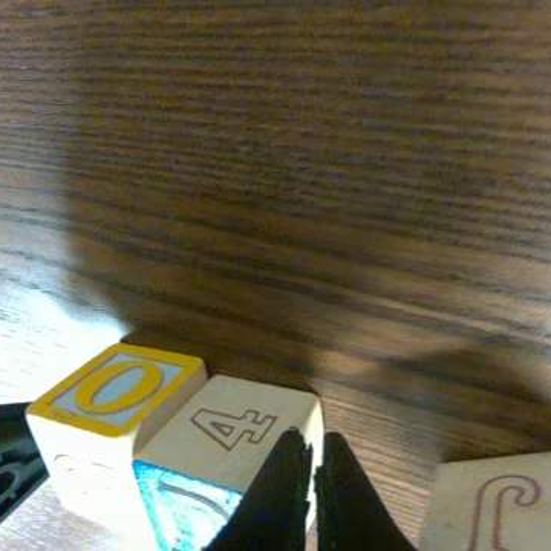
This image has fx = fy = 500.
What is the Euclidean distance from the gripper fingertips to the blue-topped block at <189, 505>?
Answer: 2.5 cm
